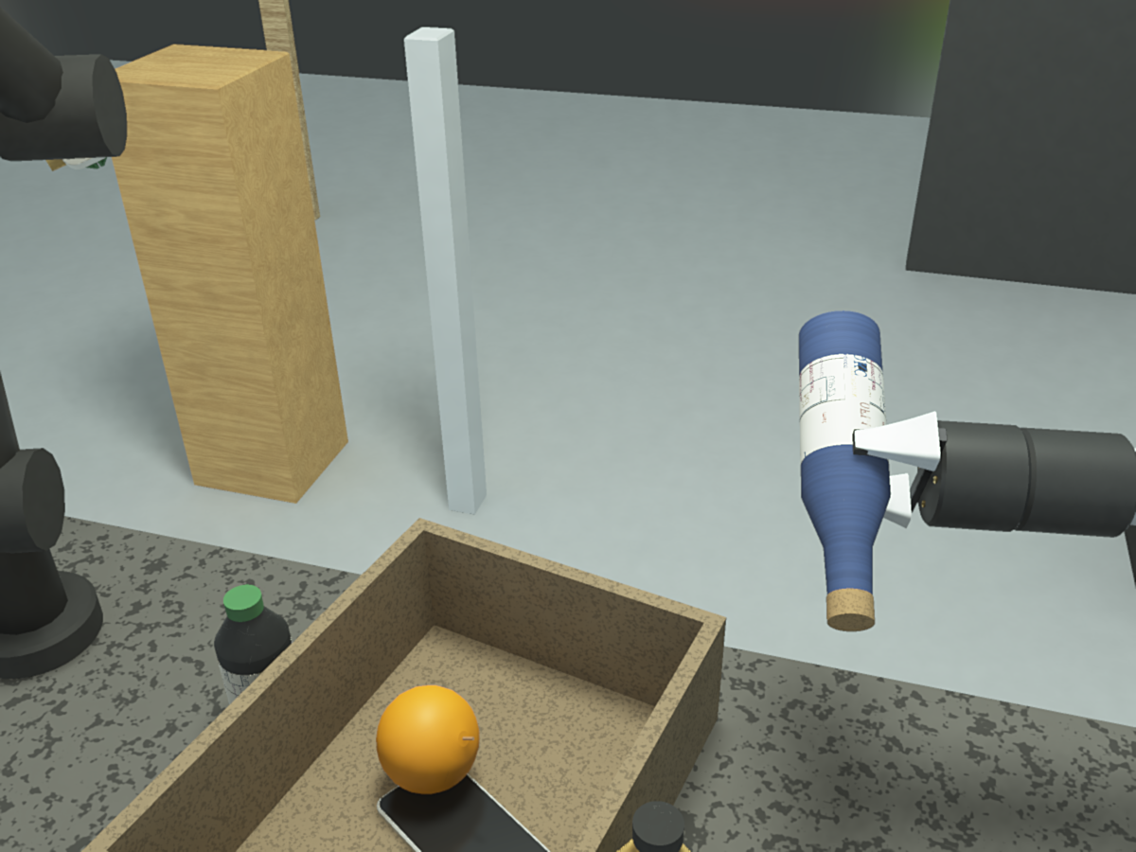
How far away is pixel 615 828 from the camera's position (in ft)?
2.388

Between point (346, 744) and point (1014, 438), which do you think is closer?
point (1014, 438)

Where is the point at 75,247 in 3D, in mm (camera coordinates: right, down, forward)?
(-1720, -623, 3756)

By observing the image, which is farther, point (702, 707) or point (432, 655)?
point (432, 655)

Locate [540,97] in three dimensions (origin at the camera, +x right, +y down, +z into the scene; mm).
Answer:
(-135, -1581, 5186)

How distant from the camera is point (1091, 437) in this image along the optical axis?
0.718 m

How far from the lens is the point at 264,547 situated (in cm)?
235.7

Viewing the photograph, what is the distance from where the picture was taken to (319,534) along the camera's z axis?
2.393 m

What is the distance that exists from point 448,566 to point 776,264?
2761 mm

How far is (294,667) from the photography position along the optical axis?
847 mm

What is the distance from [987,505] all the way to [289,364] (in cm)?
188.3

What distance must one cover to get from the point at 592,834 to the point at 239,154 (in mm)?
1698

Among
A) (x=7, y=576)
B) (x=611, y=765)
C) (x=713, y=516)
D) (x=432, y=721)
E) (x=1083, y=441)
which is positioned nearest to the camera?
(x=1083, y=441)

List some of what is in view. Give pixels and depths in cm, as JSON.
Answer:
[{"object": "bottle", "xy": [830, 463], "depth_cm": 72.2}]

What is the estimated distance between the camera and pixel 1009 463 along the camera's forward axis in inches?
27.79

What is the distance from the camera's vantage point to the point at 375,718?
94.6 centimetres

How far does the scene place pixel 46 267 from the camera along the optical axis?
3619 millimetres

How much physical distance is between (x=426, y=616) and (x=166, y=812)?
0.324 metres
